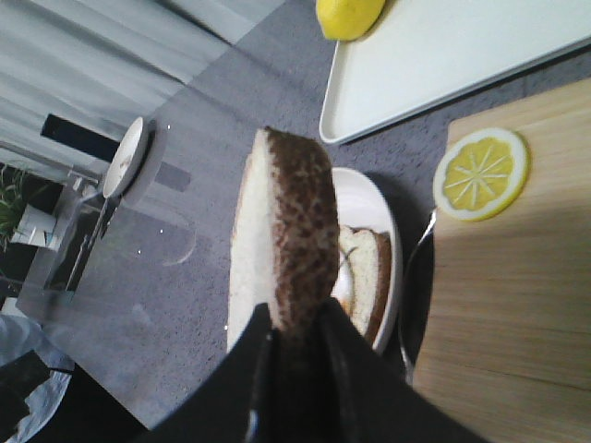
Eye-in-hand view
For this image, determine the depth of the point at (281, 33).
A) 67 centimeters
B) 34 centimeters
=> A
How far are the point at (281, 33) and the point at (261, 241) from each other?
A) 102 centimeters
B) 60 centimeters
=> B
Find the real distance, not the image one, between the point at (289, 164) and the point at (492, 257).
A) 17 centimeters
B) 34 centimeters
C) 67 centimeters
=> A
Which is closer to where the photo was taken from, the point at (470, 345) or the point at (261, 241)?
A) the point at (470, 345)
B) the point at (261, 241)
=> B
Find the depth of the point at (131, 282).
A) 159 centimeters
B) 78 centimeters
C) 112 centimeters
=> B
The point at (289, 164) — depth?
A) 11 centimeters
B) 5 centimeters
C) 7 centimeters
=> A
